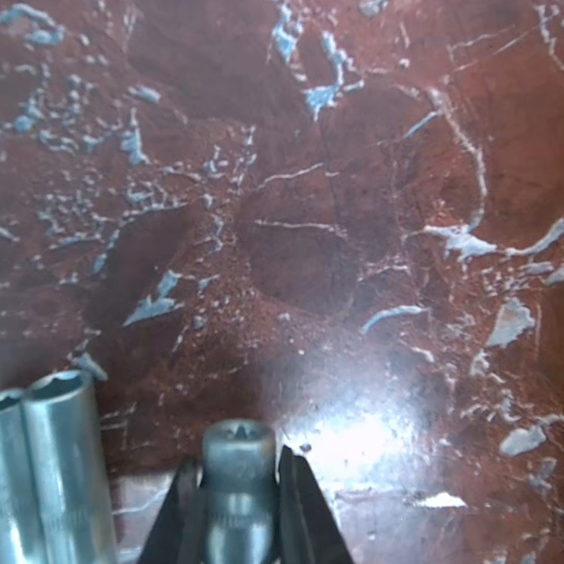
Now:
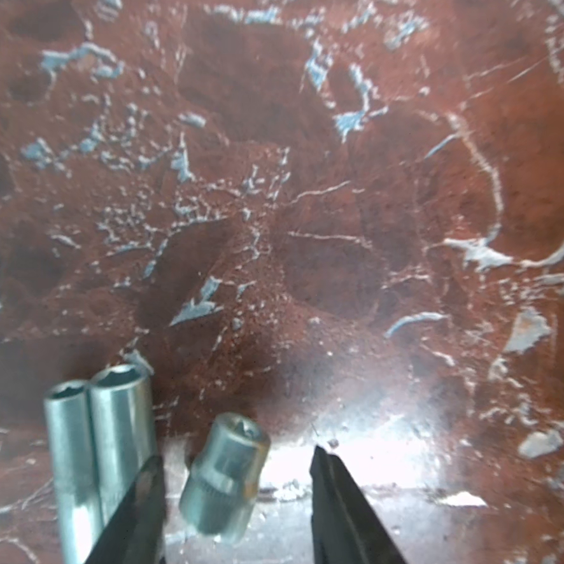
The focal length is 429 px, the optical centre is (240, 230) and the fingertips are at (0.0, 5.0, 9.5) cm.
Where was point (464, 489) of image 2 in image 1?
[443, 490]
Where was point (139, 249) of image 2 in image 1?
[87, 242]
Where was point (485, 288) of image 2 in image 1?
[467, 279]
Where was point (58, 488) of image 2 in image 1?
out of view
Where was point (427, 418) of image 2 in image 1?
[405, 418]
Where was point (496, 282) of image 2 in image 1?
[479, 272]
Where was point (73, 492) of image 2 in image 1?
[8, 515]
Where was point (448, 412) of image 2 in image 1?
[427, 410]
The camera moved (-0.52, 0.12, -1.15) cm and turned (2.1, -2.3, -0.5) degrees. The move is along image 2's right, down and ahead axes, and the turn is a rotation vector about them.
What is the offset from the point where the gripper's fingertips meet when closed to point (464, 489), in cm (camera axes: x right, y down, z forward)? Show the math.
Match in image 1: (443, 490)
Lens distortion: small
Corrected for the turn = (443, 490) rotated by (-2.1, 2.3, 0.5) degrees = (467, 520)
Disparity in y = 520 − 489 = 31 px
Pixels from centre = 520 − 230 = 290 px
Depth = (focal length × move down − pixels from centre × move ahead) ÷ disparity = (429 × 0.12 − 290 × (-1.15)) ÷ 31 = (51.48 − (-333.5)) ÷ 31 = 384.98 ÷ 31 = 12.4 cm
Right of the camera ≈ 6.4 cm
Down from the camera ≈ 7.0 cm
From the fingertips = (right, down, depth) − fingertips = (6.4, 7.0, 12.4) − (0.0, 5.0, 9.5) = (6.4, 2.0, 2.9) cm
Is that point where the fingertips would close? no
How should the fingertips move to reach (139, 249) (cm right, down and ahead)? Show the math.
Match in image 1: (87, 242)
Lens distortion: small
Corrected for the turn = (87, 242) rotated by (-2.1, 2.3, 0.5) degrees = (106, 256)
Disparity in x = 106 − 139 = -33 px
Pixels from centre = 106 − 240 = -134 px
Depth = (focal length × move right − pixels from centre × move ahead) ÷ disparity = (429 × (-0.52) − (-134) × (-1.15)) ÷ (-33) = (-223.08 − 154.1) ÷ (-33) = -377.18 ÷ (-33) = 11.4 cm
Right of the camera = (x − centre x) × depth ÷ focal length = (139 − 240) × 11.4 ÷ 429 = -2.7 cm
Down from the camera = (y − centre y) × depth ÷ focal length = (249 − 230) × 11.4 ÷ 429 = 0.5 cm
From the fingertips = (right, down, depth) − fingertips = (-2.7, 0.5, 11.4) − (0.0, 5.0, 9.5) = (-2.7, -4.5, 1.9) cm
Is that point where the fingertips would close? no
